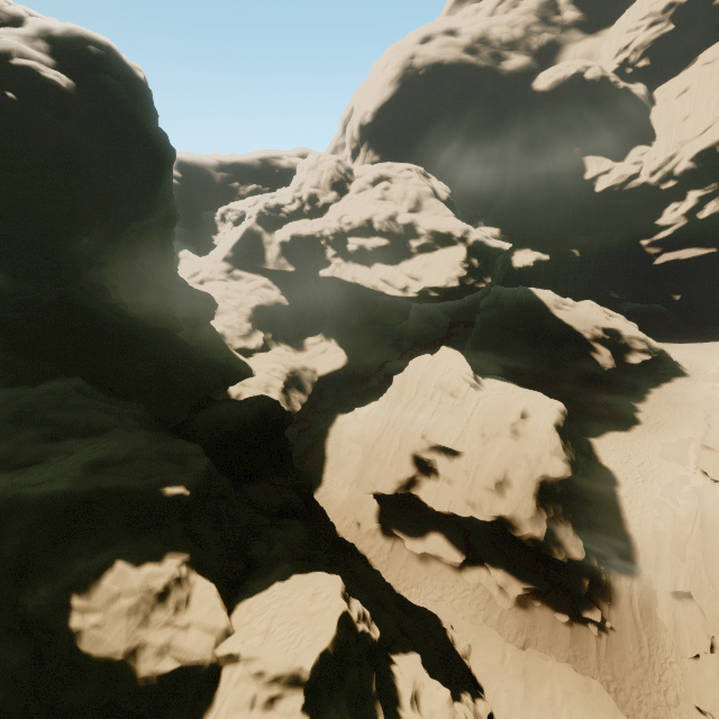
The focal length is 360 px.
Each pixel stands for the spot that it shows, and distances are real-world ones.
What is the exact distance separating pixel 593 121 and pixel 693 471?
69380mm

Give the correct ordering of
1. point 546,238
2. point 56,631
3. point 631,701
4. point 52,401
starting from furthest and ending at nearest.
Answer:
point 546,238
point 631,701
point 52,401
point 56,631

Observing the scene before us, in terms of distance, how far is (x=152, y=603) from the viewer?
11.2 meters

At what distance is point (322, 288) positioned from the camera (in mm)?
48812

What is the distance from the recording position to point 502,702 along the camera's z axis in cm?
1480

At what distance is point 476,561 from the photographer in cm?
2347

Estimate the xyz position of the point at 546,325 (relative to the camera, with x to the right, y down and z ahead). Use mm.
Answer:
(22504, -4122, 43250)

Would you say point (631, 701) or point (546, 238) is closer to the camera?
point (631, 701)

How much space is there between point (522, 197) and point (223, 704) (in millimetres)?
80733

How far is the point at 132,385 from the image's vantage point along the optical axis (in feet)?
68.4

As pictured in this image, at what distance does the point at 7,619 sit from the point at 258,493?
1035 centimetres

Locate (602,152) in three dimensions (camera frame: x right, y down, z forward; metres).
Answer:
(44.70, -38.09, 66.06)

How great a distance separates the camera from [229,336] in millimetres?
39375

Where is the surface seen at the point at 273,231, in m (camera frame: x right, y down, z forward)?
(-12.49, -18.53, 52.25)

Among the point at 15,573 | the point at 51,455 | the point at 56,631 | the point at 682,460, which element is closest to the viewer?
the point at 56,631

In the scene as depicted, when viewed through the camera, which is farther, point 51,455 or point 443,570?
point 443,570

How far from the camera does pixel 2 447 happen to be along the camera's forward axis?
1396 centimetres

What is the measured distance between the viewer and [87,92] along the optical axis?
22.3 metres

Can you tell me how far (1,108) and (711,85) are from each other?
8545cm

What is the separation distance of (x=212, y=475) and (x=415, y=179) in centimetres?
4361

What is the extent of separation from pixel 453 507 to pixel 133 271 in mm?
26726

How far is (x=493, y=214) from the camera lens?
72562 mm

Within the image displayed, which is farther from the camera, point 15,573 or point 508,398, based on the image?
point 508,398
